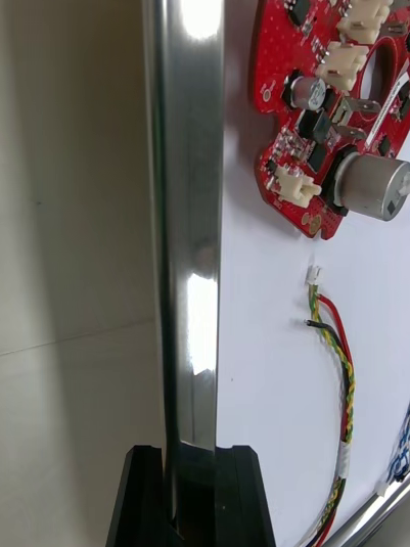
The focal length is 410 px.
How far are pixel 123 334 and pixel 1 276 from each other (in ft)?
0.142

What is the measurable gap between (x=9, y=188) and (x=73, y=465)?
0.329 feet

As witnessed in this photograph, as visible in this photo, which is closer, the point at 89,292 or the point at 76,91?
the point at 76,91

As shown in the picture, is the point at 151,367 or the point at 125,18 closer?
the point at 125,18

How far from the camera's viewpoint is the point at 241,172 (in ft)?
0.458

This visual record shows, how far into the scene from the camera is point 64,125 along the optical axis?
0.101m

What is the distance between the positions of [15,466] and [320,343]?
14.6cm

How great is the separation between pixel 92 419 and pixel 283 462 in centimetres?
13.3

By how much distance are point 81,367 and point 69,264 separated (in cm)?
3.6

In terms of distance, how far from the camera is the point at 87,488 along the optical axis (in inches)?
5.96

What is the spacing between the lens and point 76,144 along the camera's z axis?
0.341 ft

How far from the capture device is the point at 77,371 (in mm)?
130

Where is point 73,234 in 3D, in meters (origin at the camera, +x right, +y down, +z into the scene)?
(-0.037, -0.011, 0.113)

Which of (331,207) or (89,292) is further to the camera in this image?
(331,207)

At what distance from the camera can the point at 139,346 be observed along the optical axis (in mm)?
139

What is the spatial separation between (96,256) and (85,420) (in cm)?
6.0

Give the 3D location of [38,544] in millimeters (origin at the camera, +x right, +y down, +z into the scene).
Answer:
(-62, 101, 150)

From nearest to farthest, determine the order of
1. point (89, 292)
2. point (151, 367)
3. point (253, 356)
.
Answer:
point (89, 292) < point (151, 367) < point (253, 356)

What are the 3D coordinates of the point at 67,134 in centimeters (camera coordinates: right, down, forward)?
(-3.5, -3.6, 10.2)

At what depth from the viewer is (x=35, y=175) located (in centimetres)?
10.2

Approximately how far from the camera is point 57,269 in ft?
0.374

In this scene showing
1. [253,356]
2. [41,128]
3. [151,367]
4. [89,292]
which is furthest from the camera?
[253,356]

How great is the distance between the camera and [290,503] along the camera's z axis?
0.251m
